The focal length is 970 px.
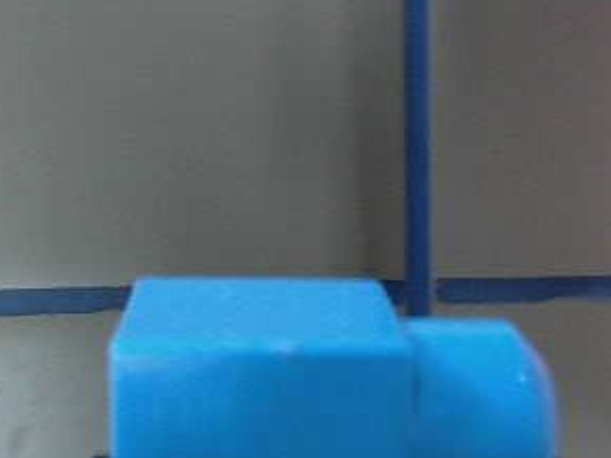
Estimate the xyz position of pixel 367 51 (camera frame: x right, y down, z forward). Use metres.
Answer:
(0.025, -0.072, 0.389)

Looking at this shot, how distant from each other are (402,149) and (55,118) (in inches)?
5.50

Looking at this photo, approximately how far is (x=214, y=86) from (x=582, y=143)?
151 millimetres

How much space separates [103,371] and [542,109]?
205 millimetres

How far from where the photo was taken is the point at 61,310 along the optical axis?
38.3cm

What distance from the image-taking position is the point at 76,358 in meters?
0.385

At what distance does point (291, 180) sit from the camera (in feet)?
1.276

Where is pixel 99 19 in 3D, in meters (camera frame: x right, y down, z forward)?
(-0.082, -0.084, 0.380)

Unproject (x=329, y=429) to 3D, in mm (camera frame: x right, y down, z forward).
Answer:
(3, 24, 122)

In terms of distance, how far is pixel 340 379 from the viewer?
0.396 ft

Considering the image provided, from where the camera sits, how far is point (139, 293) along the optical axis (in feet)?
0.468

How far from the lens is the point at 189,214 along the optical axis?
0.386m

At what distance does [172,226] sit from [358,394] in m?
0.272

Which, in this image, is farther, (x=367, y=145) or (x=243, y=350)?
(x=367, y=145)

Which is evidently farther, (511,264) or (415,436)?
(511,264)

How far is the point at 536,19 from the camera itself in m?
0.394

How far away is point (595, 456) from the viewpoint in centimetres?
40.4

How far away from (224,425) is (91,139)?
0.278 m

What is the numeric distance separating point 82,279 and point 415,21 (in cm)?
16.9

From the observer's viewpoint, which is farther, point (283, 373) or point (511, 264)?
point (511, 264)

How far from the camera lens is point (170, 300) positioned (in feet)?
0.455
